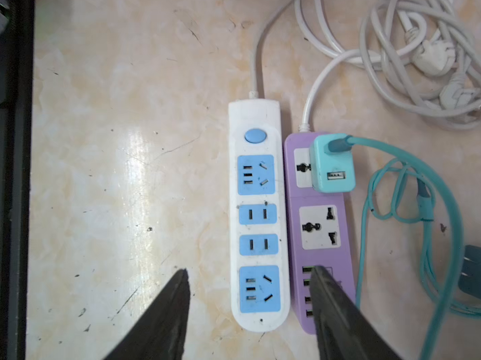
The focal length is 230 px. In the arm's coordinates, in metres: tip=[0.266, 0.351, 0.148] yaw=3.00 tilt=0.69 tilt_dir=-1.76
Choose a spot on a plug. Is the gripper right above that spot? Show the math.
Plug: pixel (331, 158)
Going straight down, the gripper lands at: (242, 240)
Gap right in the picture ≈ 0.063 m
Gap up in the picture ≈ 0.060 m
Picture right, in the arm's axes = (cos(yaw), sin(yaw)) = (cos(3.00), sin(3.00)) = (-0.990, 0.141)
Picture up, in the arm's axes = (-sin(yaw), cos(yaw)) = (-0.141, -0.990)
Move = gap right × picture right + gap up × picture up = 0.063 × (-0.990, 0.141) + 0.060 × (-0.141, -0.990) = (-0.071, -0.051) m
New position = tip + move = (0.266, 0.351) + (-0.071, -0.051) = (0.195, 0.300) m
Distance to move = √((-0.071)² + (-0.051)²) = 0.087 m
Lined up (within 0.02 m)? 0.087 ≥ 0.02, so no
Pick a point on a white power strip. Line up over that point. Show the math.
White power strip: pixel (259, 282)
Going straight down, the gripper lands at: (242, 240)
Gap right in the picture ≈ 0.014 m
Gap up in the picture ≈ -0.031 m
Picture right, in the arm's axes = (cos(yaw), sin(yaw)) = (cos(3.00), sin(3.00)) = (-0.990, 0.141)
Picture up, in the arm's axes = (-sin(yaw), cos(yaw)) = (-0.141, -0.990)
Move = gap right × picture right + gap up × picture up = 0.014 × (-0.990, 0.141) + (-0.031) × (-0.141, -0.990) = (-0.009, 0.033) m
New position = tip + move = (0.266, 0.351) + (-0.009, 0.033) = (0.257, 0.384) m
Distance to move = √((-0.009)² + 0.033²) = 0.034 m
Lined up before moving (within 0.02 m)? 0.034 ≥ 0.02, so no
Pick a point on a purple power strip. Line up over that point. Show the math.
Purple power strip: pixel (318, 235)
Going straight down, the gripper lands at: (242, 240)
Gap right in the picture ≈ 0.066 m
Gap up in the picture ≈ 0.003 m
Picture right, in the arm's axes = (cos(yaw), sin(yaw)) = (cos(3.00), sin(3.00)) = (-0.990, 0.141)
Picture up, in the arm's axes = (-sin(yaw), cos(yaw)) = (-0.141, -0.990)
Move = gap right × picture right + gap up × picture up = 0.066 × (-0.990, 0.141) + 0.003 × (-0.141, -0.990) = (-0.066, 0.006) m
New position = tip + move = (0.266, 0.351) + (-0.066, 0.006) = (0.200, 0.357) m
Distance to move = √((-0.066)² + 0.006²) = 0.066 m
Lined up before moving (within 0.02 m)? 0.066 ≥ 0.02, so no
